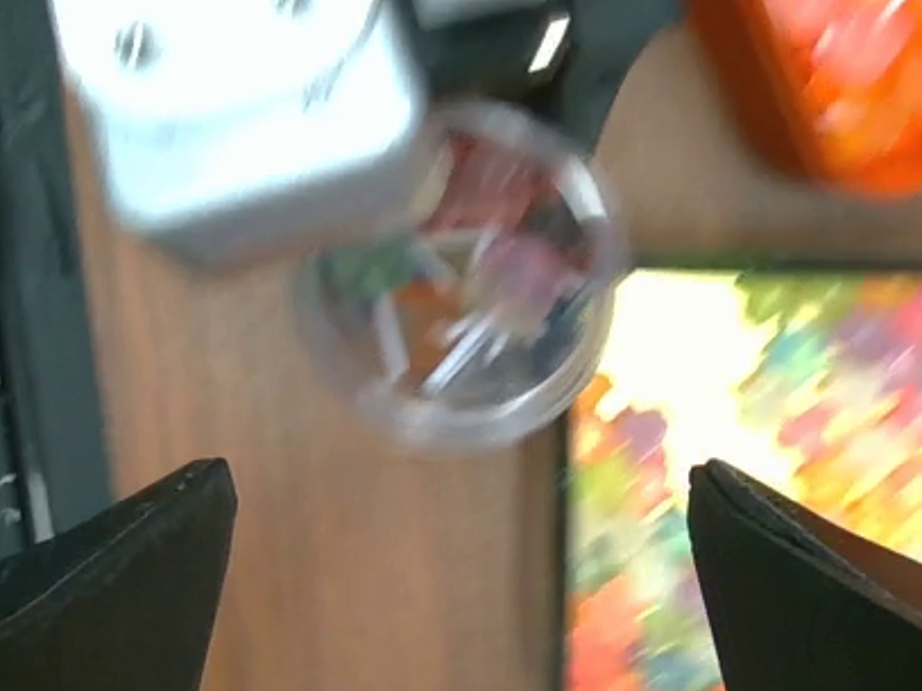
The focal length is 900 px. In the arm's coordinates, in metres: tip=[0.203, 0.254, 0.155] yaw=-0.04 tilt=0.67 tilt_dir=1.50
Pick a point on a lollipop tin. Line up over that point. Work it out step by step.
Lollipop tin: pixel (458, 327)
Going straight down, the gripper lands at: (454, 435)
Offset right in the image ≈ 0.001 m
Offset up in the image ≈ 0.013 m
Image right, in the arm's axes = (cos(yaw), sin(yaw)) = (cos(-0.04), sin(-0.04)) = (0.999, -0.040)
Image up, in the arm's axes = (-sin(yaw), cos(yaw)) = (0.040, 0.999)
Move = offset right * image right + offset up * image up = 0.001 * (0.999, -0.040) + 0.013 * (0.040, 0.999) = (0.002, 0.013) m
Goal = tip + move = (0.203, 0.254) + (0.002, 0.013) = (0.205, 0.267) m
Length of the move = sqrt(0.002^2 + 0.013^2) = 0.013 m
Lined up before the move (within 0.02 m)? 0.013 < 0.02, so yes
